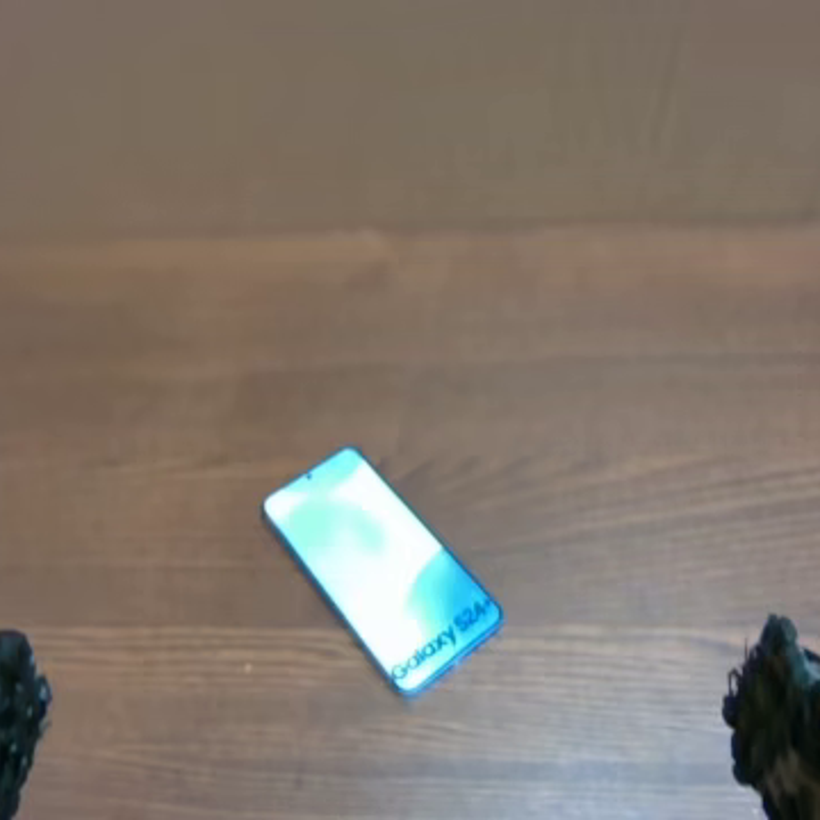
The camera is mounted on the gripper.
> Planning a pinch grasp on the phone: how wide is it? A rough figure will do.
about 74 mm
> How much distance separates the camera from the phone? A rough figure will do.
about 423 mm
